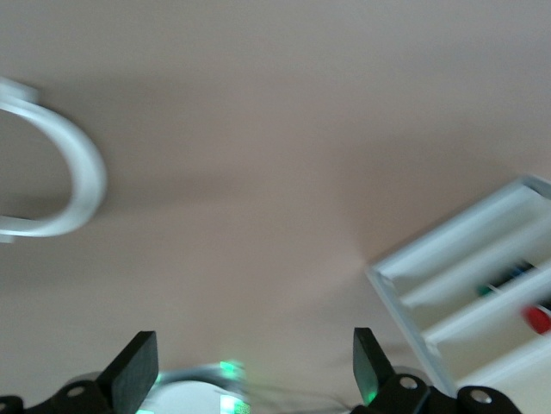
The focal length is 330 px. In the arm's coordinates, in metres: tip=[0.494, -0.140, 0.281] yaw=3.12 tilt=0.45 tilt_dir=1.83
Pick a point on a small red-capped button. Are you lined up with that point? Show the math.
Small red-capped button: pixel (538, 320)
Where the gripper would land: (237, 144)
Gap right in the picture ~ 0.357 m
Gap up in the picture ~ -0.197 m
Picture right, in the arm's axes = (cos(yaw), sin(yaw)) = (cos(3.12), sin(3.12)) = (-1.000, 0.022)
Picture up, in the arm's axes = (-sin(yaw), cos(yaw)) = (-0.022, -1.000)
Move = gap right * picture right + gap up * picture up = 0.357 * (-1.000, 0.022) + (-0.197) * (-0.022, -1.000) = (-0.353, 0.205) m
Goal = tip + move = (0.494, -0.140) + (-0.353, 0.205) = (0.141, 0.065) m
Distance to move = sqrt((-0.353)**2 + 0.205**2) = 0.408 m
Lined up (within 0.02 m)? 0.408 >= 0.02, so no
